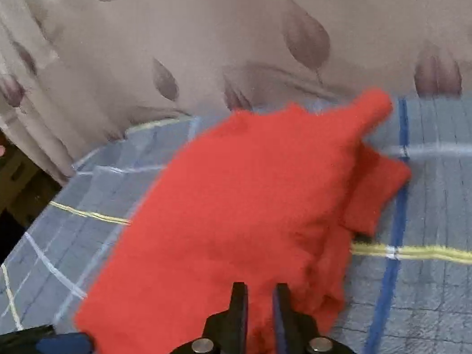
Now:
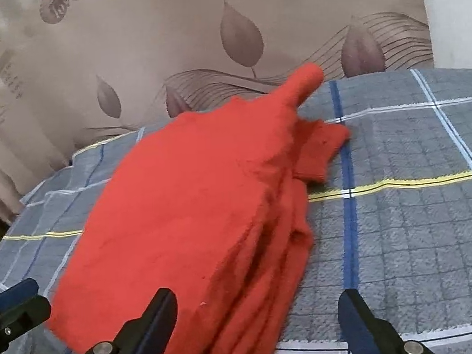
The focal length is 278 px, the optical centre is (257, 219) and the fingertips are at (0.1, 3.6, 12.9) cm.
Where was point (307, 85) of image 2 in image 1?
[371, 116]
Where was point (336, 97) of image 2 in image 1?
[403, 120]
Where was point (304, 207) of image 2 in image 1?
[342, 265]
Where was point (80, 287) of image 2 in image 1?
[121, 284]
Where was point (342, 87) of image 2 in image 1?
[411, 110]
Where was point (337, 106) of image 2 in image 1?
[403, 132]
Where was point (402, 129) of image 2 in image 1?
[468, 179]
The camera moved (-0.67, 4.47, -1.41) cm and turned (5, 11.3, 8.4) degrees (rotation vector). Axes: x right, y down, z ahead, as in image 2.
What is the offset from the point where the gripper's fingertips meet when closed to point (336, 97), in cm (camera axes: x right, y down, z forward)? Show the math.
In image 1: (403, 120)
Lens distortion: significant, but it mostly cancels in the depth
Without the rotation = (403, 120) rotated by (-5, -11.3, -8.4) degrees = (324, 138)
Parallax in y = 138 − 97 = 41 px
Pixels from centre = 138 − 219 = -81 px
Depth = (focal length × move down − pixels from centre × move ahead) / parallax = (278 × 4.47 − (-81) × (-1.41)) / 41 = (1242.66 − 114.21) / 41 = 1128.45 / 41 = 27.5 cm
Right of the camera ≈ 8.6 cm
Down from the camera ≈ -13.5 cm
From the fingertips = (right, down, depth) − fingertips = (8.6, -13.5, 27.5) − (0.1, 3.6, 12.9) = (8.5, -17.1, 14.6) cm
Between the fingers? no
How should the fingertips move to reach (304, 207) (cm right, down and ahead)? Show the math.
In image 1: (342, 265)
Lens distortion: small
Without the rotation = (342, 265) rotated by (-5, -11.3, -8.4) degrees = (293, 279)
Parallax in y = 279 − 207 = 72 px
Pixels from centre = 279 − 219 = 60 px
Depth = (focal length × move down − pixels from centre × move ahead) / parallax = (278 × 4.47 − 60 × (-1.41)) / 72 = (1242.66 − (-84.6)) / 72 = 1327.26 / 72 = 18.4 cm
Right of the camera = (x − centre x) × depth / focal length = (304 − 257) × 18.4 / 278 = 3.1 cm
Down from the camera = (y − centre y) × depth / focal length = (207 − 219) × 18.4 / 278 = -0.8 cm
From the fingertips = (right, down, depth) − fingertips = (3.1, -0.8, 18.4) − (0.1, 3.6, 12.9) = (3.0, -4.4, 5.5) cm
Between the fingers? no
